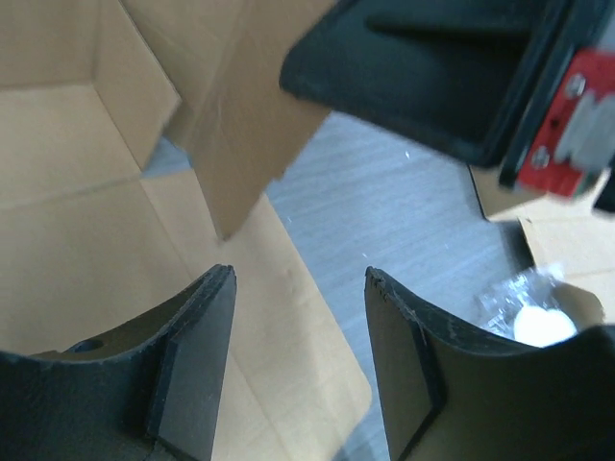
Which way should I jog the tool to line it up with the cardboard at x=567, y=234, left or right?
=> right
Which way should I jog the tool to line it up with the box at x=103, y=240, left or right?
=> left
Along the gripper's pointing direction, how far is the fingertip plane from the cardboard at x=567, y=234?
=> 12.5cm
